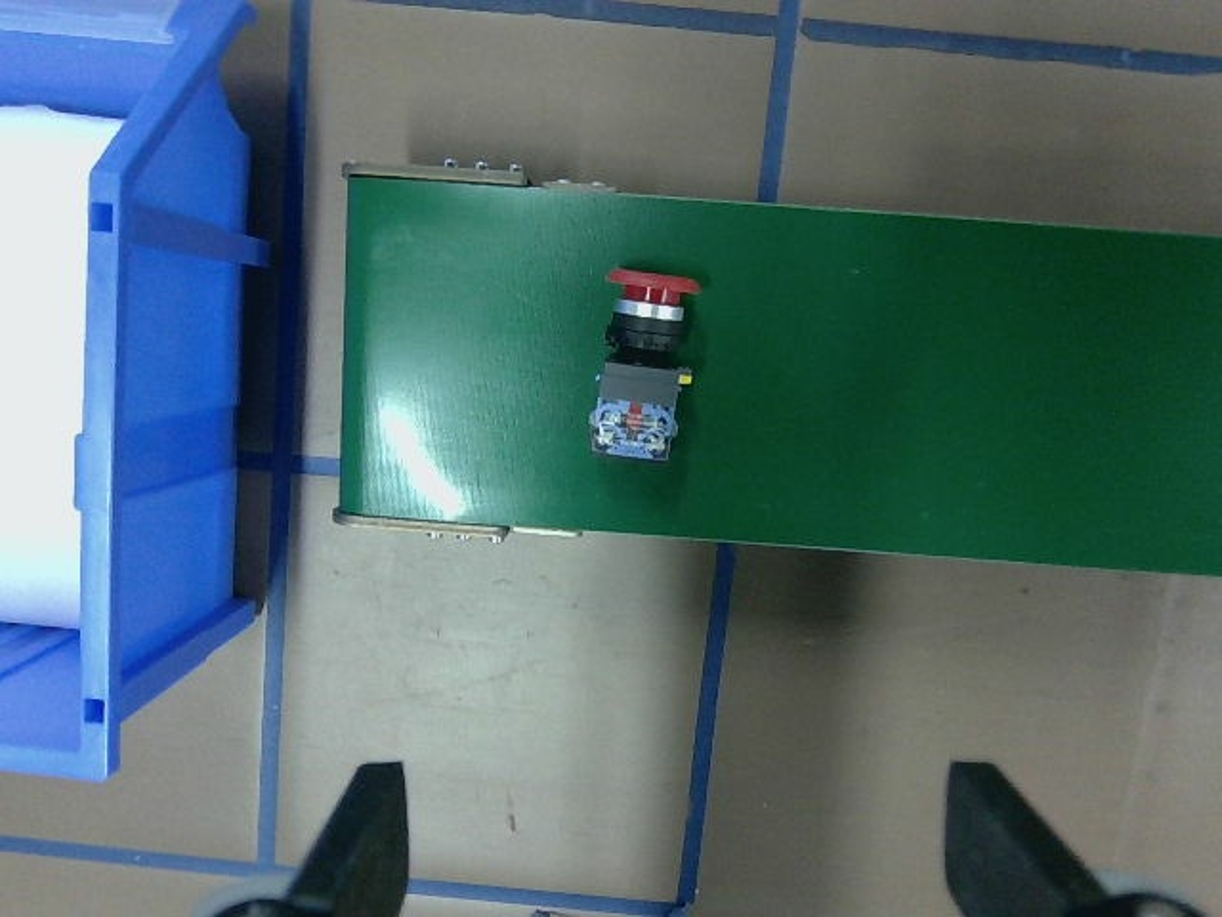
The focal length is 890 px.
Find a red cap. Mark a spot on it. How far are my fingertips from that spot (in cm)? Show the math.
Where the fingertips would meet: pixel (684, 779), depth: about 16.0 cm
Red cap: pixel (642, 287), depth: about 38.3 cm
Forward = object depth - fingertip depth = 38.3 - 16.0 = 22.3 cm
Right of the fingertips: about -0.1 cm
Down from the fingertips: about -13.3 cm
Total distance = sqrt(forward^2 + right^2 + down^2) = sqrt(22.3^2 + (-0.1)^2 + (-13.3)^2) = 26.0 cm
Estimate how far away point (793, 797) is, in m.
0.49
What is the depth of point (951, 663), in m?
0.48
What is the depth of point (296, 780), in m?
0.50
